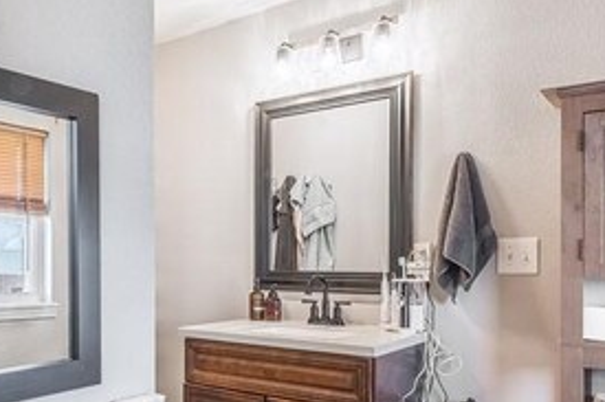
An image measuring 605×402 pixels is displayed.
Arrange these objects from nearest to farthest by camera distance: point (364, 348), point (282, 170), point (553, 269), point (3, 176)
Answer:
point (3, 176)
point (364, 348)
point (553, 269)
point (282, 170)

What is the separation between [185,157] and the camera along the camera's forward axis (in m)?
3.05

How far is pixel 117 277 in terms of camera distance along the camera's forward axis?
4.84ft

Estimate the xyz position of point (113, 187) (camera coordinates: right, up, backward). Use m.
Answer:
(-0.52, 0.04, -1.49)

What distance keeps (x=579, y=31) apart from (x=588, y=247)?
2.68ft

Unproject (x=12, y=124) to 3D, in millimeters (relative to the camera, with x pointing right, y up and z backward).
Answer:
(-683, 182, -1241)

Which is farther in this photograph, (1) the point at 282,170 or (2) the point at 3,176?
(1) the point at 282,170

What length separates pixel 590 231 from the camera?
198cm

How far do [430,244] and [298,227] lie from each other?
575 mm

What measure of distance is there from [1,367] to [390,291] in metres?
1.64

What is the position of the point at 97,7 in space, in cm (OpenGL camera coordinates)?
(-56, 52, -150)

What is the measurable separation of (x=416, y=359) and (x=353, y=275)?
0.44 m

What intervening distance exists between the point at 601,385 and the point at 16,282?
1.99m

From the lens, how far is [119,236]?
4.90 ft

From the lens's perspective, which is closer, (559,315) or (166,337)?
(559,315)

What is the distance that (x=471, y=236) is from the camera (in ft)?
7.46

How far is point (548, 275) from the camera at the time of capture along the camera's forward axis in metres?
2.27

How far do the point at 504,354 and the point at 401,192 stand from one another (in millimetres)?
729

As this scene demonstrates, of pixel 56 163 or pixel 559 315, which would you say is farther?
pixel 559 315

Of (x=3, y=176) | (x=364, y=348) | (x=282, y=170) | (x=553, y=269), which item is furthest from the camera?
(x=282, y=170)

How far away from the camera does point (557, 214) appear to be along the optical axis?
7.48ft

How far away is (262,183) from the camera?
9.04 ft

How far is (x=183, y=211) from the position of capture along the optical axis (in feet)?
9.97
